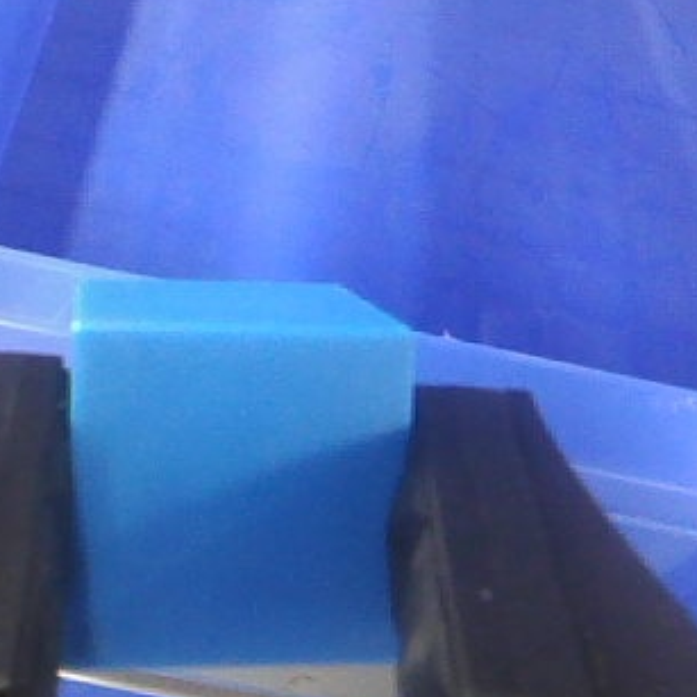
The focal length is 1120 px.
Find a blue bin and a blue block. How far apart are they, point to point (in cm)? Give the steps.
Blue bin: pixel (539, 32), depth: about 52.9 cm
Blue block: pixel (241, 409), depth: about 10.6 cm
Difference across the image: about 18.3 cm
Depth difference = 52.9 - 10.6 = 42.3 cm
Total distance = sqrt(difference across the image^2 + depth difference^2) = sqrt(18.3^2 + 42.3^2) = 46.1 cm
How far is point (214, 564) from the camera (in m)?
0.110
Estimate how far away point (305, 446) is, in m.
0.108
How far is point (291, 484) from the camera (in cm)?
10.8
